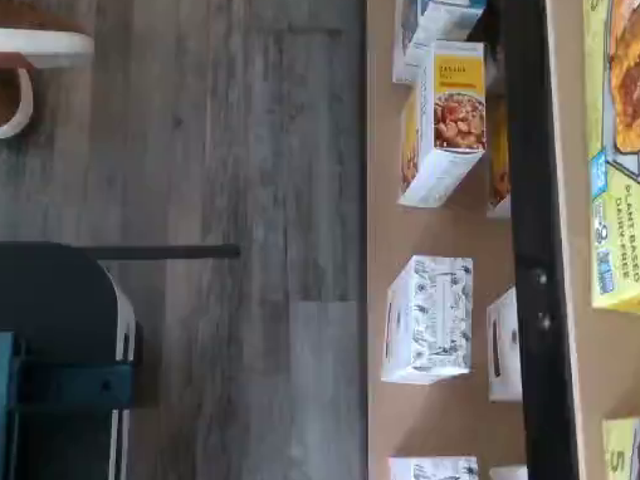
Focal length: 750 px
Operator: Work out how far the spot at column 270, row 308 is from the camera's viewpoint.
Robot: 104.0 cm
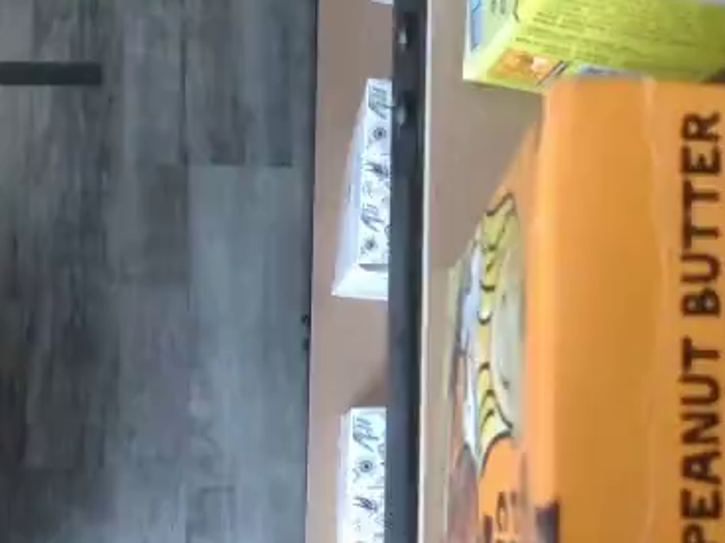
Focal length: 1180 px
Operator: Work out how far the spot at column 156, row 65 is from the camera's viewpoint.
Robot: 101.7 cm
